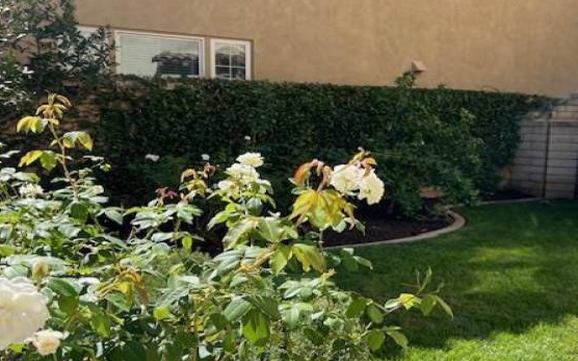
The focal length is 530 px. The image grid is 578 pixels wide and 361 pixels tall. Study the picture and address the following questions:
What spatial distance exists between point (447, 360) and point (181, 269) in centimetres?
244

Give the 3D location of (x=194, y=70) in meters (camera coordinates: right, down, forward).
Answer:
(-1.70, -2.00, 9.81)

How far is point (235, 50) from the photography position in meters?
10.1

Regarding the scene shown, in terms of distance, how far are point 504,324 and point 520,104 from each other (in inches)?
320

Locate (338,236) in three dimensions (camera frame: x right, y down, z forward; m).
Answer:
(0.70, 0.79, 7.33)

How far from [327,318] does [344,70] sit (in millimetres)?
9420

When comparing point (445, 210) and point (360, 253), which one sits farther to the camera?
point (445, 210)

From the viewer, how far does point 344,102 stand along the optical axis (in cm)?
938

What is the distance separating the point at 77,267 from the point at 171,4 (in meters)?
8.14

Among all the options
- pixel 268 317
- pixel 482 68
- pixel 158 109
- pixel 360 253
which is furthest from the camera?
pixel 482 68

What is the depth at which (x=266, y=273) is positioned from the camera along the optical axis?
7.25 feet

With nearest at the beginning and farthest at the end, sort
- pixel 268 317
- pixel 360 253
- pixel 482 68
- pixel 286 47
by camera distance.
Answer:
1. pixel 268 317
2. pixel 360 253
3. pixel 286 47
4. pixel 482 68

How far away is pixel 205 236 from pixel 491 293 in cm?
356

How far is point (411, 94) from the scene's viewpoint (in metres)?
9.58

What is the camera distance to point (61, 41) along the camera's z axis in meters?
7.54

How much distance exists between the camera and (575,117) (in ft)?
37.1

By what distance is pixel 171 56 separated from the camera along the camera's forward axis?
31.6 feet

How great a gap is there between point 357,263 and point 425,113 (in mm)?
7249

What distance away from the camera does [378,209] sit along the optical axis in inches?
343

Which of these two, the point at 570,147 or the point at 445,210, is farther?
the point at 570,147

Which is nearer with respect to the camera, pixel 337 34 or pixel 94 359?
pixel 94 359

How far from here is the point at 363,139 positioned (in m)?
9.42

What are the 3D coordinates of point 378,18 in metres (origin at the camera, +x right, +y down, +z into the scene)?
(1.92, -3.44, 11.15)
